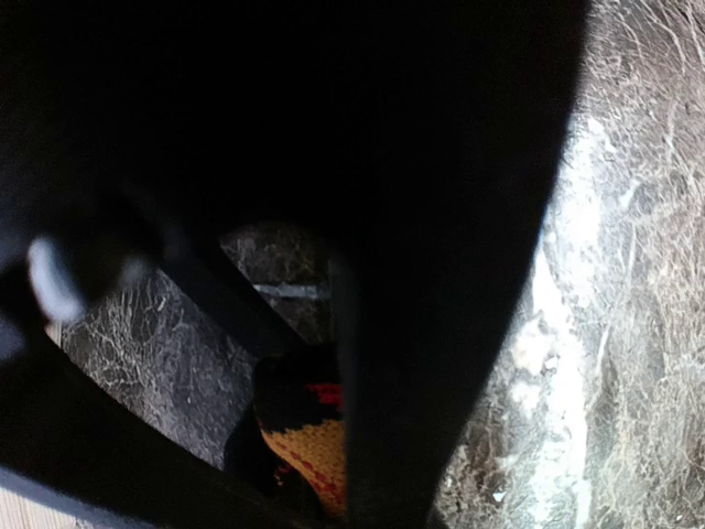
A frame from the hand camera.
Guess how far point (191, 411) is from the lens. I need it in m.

0.117

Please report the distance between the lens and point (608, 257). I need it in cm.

8.7

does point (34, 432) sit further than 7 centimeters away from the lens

no

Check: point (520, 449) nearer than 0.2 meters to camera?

yes

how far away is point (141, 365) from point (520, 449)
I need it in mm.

130

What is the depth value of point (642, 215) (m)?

0.084

